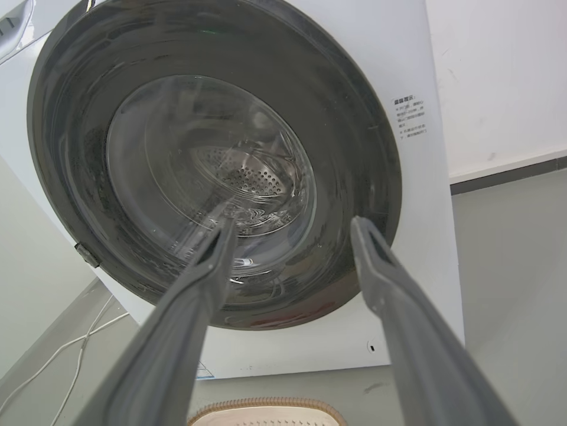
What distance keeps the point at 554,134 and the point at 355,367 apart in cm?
80.3

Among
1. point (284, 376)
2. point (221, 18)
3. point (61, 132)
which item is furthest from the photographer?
point (284, 376)

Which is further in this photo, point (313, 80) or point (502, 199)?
point (502, 199)

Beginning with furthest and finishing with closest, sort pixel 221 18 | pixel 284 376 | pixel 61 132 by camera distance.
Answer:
pixel 284 376
pixel 61 132
pixel 221 18

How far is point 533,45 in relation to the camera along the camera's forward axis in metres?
0.651

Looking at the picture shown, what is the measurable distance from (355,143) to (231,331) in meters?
0.461

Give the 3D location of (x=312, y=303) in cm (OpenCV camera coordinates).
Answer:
(4.4, 13.6, 43.8)

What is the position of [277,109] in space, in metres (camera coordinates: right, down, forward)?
(-0.007, -0.109, 0.307)

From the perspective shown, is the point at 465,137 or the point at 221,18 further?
the point at 465,137

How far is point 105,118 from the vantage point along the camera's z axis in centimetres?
37.0

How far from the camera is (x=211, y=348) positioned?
25.15 inches

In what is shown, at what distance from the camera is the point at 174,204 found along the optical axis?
476 millimetres

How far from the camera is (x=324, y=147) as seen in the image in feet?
1.017

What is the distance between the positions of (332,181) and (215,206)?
222 millimetres

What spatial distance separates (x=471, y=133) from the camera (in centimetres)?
79.0

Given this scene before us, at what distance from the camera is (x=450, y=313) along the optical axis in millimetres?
424

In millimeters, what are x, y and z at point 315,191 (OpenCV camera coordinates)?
(39, -26, 363)

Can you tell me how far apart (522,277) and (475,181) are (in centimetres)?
36.0

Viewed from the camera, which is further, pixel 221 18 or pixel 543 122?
pixel 543 122

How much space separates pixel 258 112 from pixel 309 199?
0.127 metres

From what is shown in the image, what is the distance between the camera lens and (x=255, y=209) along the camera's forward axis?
462mm

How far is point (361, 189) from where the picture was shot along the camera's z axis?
1.045 feet

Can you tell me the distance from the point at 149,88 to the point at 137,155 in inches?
4.18
